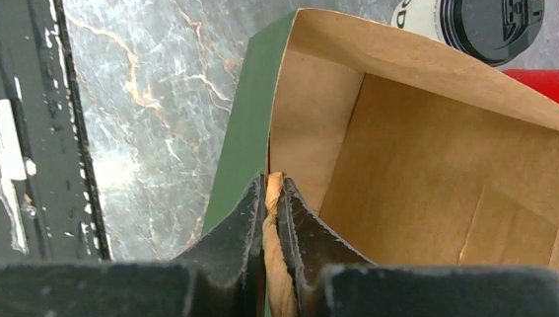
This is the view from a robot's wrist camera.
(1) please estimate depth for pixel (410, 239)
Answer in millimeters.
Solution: approx. 261 millimeters
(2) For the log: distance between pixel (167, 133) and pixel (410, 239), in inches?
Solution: approx. 9.5 inches
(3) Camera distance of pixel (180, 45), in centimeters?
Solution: approx. 38.5 centimeters
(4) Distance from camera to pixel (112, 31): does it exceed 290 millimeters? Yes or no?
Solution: yes
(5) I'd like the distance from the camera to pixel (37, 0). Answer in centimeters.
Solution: approx. 34.6 centimeters
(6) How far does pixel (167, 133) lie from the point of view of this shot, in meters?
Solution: approx. 0.398 meters
